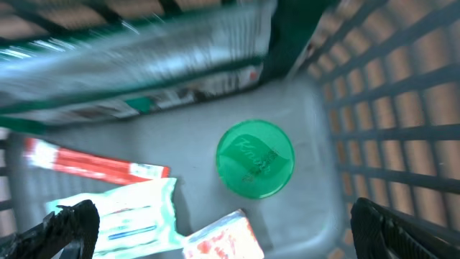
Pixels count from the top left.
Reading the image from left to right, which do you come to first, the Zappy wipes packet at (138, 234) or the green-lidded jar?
the Zappy wipes packet

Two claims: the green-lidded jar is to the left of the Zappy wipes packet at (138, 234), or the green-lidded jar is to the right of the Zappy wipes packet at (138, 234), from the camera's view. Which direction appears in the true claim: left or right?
right

